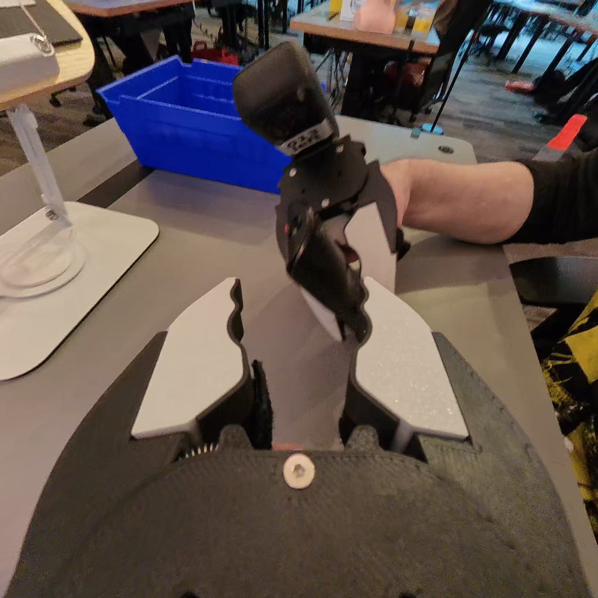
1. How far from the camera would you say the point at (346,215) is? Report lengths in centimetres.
Somewhere near 20.3 cm.
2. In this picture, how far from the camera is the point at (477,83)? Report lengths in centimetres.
About 368.4 cm.
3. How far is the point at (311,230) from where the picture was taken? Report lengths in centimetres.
That's 11.9 cm.
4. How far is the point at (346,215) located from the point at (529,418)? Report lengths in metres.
About 0.253 m, straight-line.
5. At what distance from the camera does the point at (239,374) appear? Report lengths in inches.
That's 2.9 in.
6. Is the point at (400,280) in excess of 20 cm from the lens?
yep
